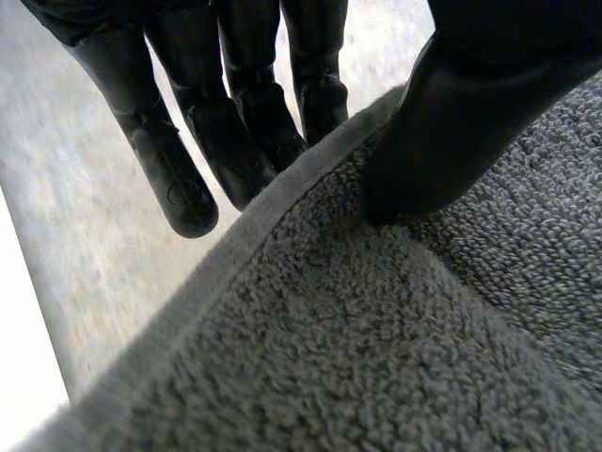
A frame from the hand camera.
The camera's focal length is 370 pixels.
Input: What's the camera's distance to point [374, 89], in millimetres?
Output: 793
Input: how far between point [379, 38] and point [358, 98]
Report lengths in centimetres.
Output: 15.3
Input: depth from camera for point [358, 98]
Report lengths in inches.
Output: 31.1
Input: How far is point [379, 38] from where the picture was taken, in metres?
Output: 0.813
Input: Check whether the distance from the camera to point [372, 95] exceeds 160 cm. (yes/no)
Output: No.
